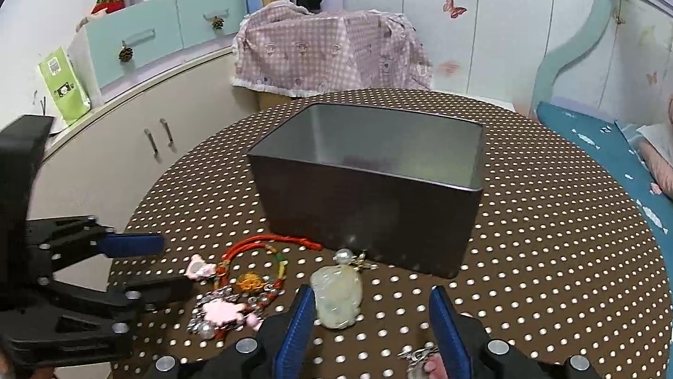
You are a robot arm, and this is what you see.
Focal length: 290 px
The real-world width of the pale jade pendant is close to 3.2 centimeters.
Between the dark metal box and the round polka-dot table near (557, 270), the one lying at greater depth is the round polka-dot table.
